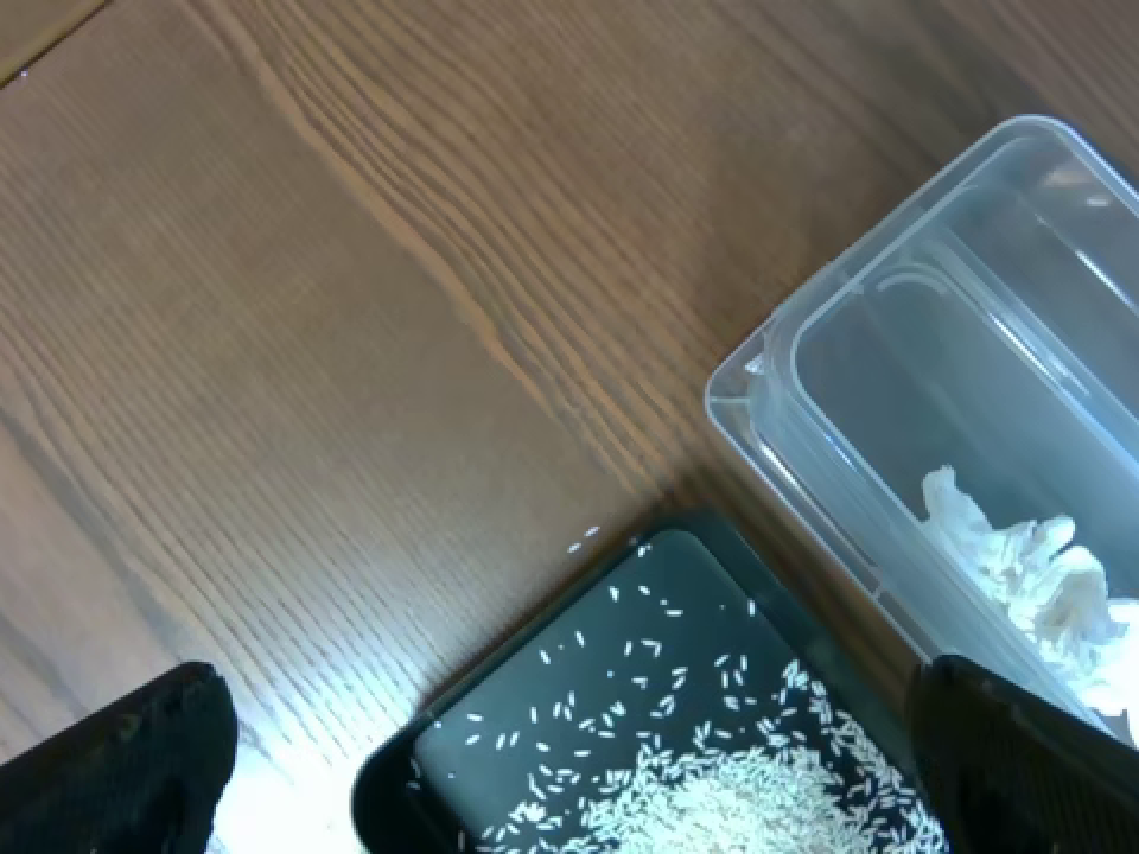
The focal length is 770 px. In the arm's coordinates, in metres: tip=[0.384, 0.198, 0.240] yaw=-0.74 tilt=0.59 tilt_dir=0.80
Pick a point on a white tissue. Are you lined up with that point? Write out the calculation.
White tissue: at (1133, 651)
Going straight down, the gripper lands at: (550, 577)
Gap right in the image ≈ 0.227 m
Gap up in the image ≈ -0.024 m
Image right, in the arm's axes = (cos(yaw), sin(yaw)) = (cos(-0.74), sin(-0.74)) = (0.738, -0.674)
Image up, in the arm's axes = (-sin(yaw), cos(yaw)) = (0.674, 0.738)
Move = gap right × image right + gap up × image up = 0.227 × (0.738, -0.674) + (-0.024) × (0.674, 0.738) = (0.151, -0.171) m
New position = tip + move = (0.384, 0.198) + (0.151, -0.171) = (0.535, 0.027) m
Length of the move = √(0.151² + (-0.171)²) = 0.228 m
Lined up (within 0.02 m)? 0.228 ≥ 0.02, so no
